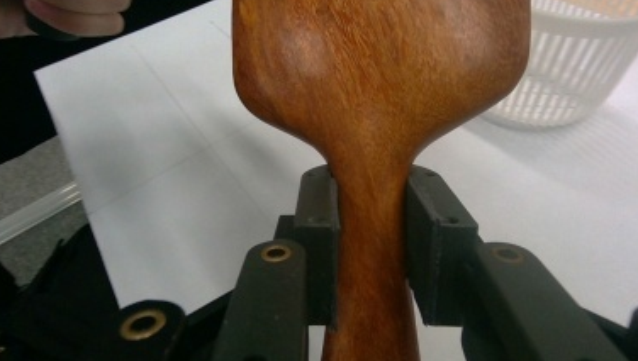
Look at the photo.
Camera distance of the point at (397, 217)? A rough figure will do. Approximately 9 cm
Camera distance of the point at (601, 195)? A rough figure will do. Approximately 24 cm
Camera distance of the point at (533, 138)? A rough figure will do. Approximately 28 cm
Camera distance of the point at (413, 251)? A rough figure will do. Approximately 8 cm
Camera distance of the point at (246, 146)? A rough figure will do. Approximately 32 cm
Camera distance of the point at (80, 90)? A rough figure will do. Approximately 40 cm
